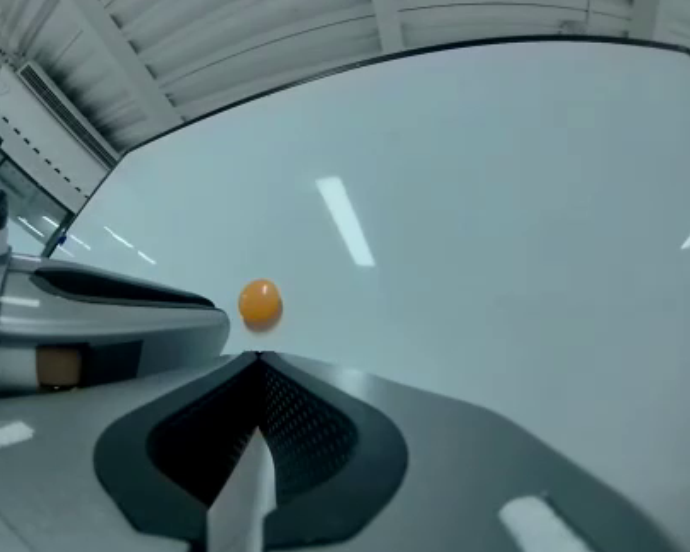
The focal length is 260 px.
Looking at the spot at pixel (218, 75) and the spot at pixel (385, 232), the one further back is the spot at pixel (218, 75).
